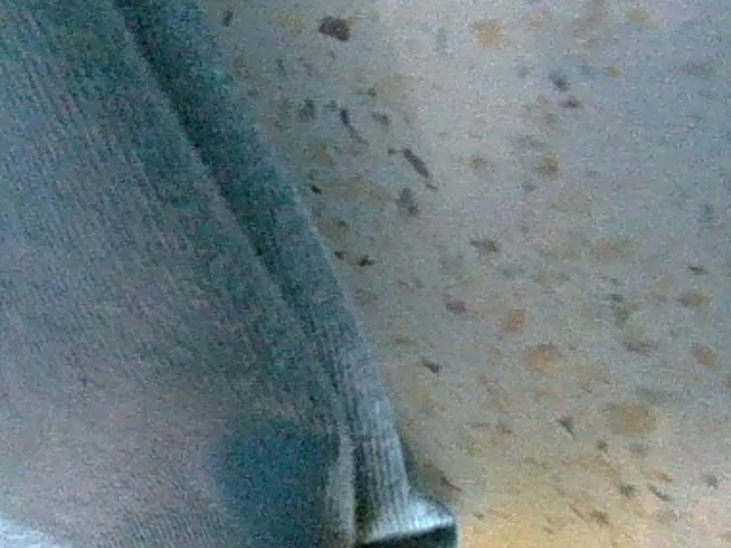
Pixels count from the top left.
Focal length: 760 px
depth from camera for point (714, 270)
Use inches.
around 2.5 inches

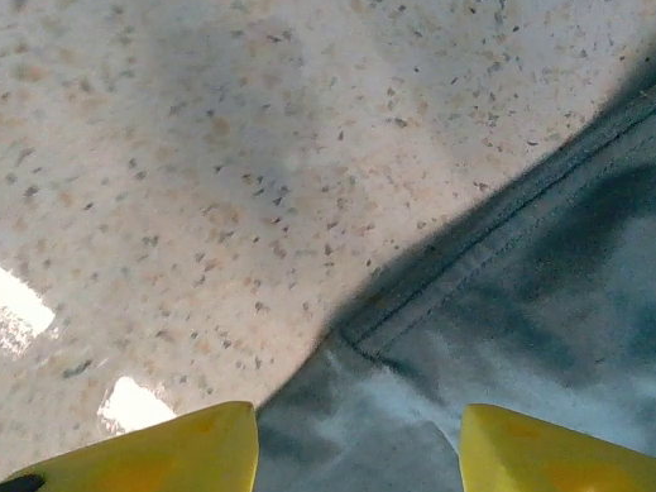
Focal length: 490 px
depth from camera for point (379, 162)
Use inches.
around 5.1 inches

